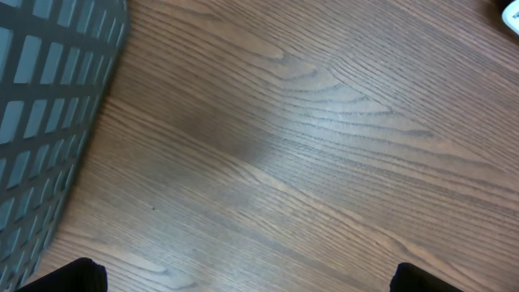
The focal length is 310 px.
The camera depth at the grey basket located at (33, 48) is 16.0 centimetres.
Measured sideways from the fingers, the position of the grey basket is 11.3 centimetres to the left.
